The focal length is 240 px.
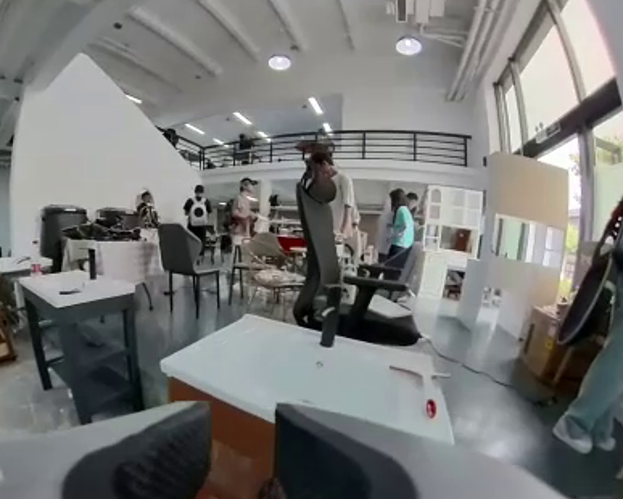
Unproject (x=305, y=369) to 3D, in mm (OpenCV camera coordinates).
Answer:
(-5, 286, 547)

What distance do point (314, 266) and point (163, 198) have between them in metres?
4.54

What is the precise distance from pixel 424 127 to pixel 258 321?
21.819ft

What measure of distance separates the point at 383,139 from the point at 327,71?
7.643 feet

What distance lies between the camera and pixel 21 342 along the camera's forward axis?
1.11 m

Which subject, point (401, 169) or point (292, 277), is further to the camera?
point (401, 169)

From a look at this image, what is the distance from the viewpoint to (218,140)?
7944 mm

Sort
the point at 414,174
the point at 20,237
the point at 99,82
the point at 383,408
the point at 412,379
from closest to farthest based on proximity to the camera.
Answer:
the point at 383,408 < the point at 412,379 < the point at 20,237 < the point at 99,82 < the point at 414,174

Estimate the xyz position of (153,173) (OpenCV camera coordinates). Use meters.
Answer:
(-2.926, -1.592, 3.983)

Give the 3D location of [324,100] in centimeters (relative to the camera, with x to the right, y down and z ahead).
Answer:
(55.2, -438.5, 694.5)

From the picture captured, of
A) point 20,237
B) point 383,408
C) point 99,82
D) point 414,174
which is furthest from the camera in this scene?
point 414,174

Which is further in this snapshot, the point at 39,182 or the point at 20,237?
the point at 39,182

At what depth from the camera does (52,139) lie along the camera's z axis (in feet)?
5.82

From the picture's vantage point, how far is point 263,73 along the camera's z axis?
630.7 cm

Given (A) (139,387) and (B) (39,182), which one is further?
(B) (39,182)

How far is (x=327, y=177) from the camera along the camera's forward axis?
1311 millimetres

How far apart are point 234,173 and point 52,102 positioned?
5.07 metres

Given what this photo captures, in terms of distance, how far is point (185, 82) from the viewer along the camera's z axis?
20.844 feet

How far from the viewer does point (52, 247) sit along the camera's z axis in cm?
178.9

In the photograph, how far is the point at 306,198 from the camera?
1.12 meters

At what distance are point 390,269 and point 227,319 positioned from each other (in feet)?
4.47

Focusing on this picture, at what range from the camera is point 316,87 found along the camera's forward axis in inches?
243.36

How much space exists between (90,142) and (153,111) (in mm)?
6018
